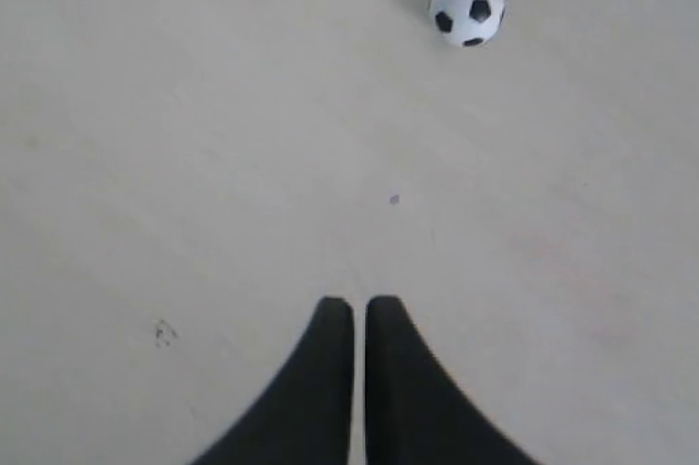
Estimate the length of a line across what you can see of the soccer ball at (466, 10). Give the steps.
True size ≈ 3.5 cm
Edges: (428, 10), (504, 10)
Size in the image = 504 - 428 = 76 px
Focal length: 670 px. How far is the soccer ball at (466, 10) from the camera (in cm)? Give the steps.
Distance from the camera = focal length · true size / size in the image = 670 · 3.5 / 76 = 30.9 cm
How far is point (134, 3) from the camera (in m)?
0.348
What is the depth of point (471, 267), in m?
0.320
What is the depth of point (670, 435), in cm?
30.3
